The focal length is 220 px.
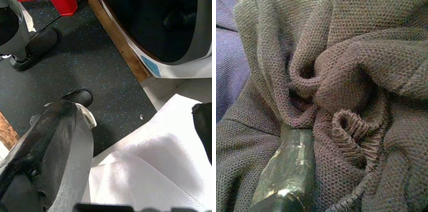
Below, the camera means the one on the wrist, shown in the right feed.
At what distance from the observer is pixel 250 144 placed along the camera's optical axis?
3.48 inches

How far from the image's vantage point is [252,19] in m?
0.076

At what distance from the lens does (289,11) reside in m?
0.075

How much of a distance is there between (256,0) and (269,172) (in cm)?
5.7

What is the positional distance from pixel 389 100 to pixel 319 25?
31 mm

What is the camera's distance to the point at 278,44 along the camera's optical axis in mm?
73

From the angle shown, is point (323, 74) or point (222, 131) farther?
point (222, 131)

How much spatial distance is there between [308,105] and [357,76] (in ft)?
0.071

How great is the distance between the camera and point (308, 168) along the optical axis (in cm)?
6.1

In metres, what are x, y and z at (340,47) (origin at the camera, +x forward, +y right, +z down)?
(0.061, 0.005, -0.016)

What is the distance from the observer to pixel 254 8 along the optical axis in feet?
0.248

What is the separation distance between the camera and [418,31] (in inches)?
2.38

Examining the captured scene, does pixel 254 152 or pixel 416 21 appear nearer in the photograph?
pixel 416 21

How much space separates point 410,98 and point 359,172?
25 mm

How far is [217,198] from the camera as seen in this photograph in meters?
0.071

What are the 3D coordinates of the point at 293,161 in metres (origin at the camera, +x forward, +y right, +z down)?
(0.061, -0.008, 0.015)

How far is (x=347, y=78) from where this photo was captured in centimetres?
5.9

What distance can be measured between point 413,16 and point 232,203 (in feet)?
0.269

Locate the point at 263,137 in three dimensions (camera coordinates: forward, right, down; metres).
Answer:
(0.093, -0.025, 0.013)

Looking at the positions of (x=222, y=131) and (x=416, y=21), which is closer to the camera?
(x=416, y=21)
